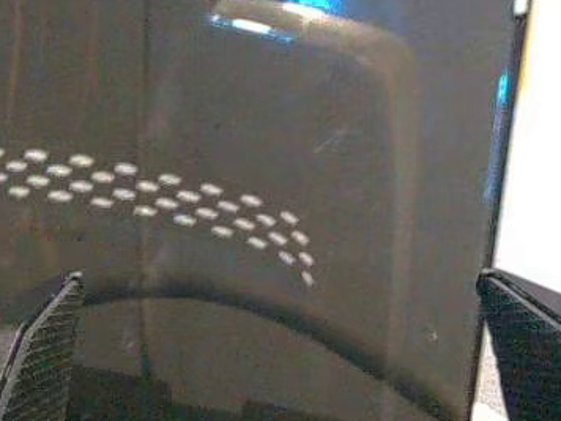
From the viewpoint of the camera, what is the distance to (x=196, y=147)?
0.302 metres

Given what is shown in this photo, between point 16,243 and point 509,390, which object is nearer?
point 509,390

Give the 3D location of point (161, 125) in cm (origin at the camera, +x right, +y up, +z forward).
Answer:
(-5.8, 4.1, 30.4)

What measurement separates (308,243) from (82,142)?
0.122 meters

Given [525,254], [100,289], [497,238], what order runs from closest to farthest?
[497,238], [100,289], [525,254]

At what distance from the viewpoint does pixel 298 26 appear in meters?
0.292

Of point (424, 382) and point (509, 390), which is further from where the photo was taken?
point (424, 382)

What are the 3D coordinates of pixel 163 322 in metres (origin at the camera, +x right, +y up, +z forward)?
(-0.058, -0.055, 0.311)

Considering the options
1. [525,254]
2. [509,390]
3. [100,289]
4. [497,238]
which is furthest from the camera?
[525,254]

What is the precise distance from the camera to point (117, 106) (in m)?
0.305

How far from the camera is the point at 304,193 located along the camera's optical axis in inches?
11.66

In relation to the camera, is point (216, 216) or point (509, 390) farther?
point (216, 216)

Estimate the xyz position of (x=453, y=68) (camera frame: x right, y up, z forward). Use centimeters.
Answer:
(7.4, 6.2, 28.4)

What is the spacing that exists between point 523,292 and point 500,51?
0.205m

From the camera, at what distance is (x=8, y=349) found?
7.8 cm

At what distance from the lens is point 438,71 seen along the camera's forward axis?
285mm

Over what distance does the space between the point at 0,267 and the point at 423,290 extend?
8.30 inches

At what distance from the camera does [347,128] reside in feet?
0.958

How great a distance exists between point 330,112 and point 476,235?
0.083m

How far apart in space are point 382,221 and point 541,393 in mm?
198

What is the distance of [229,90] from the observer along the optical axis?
298 mm

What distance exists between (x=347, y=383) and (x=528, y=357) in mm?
207

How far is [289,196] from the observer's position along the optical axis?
0.297 meters
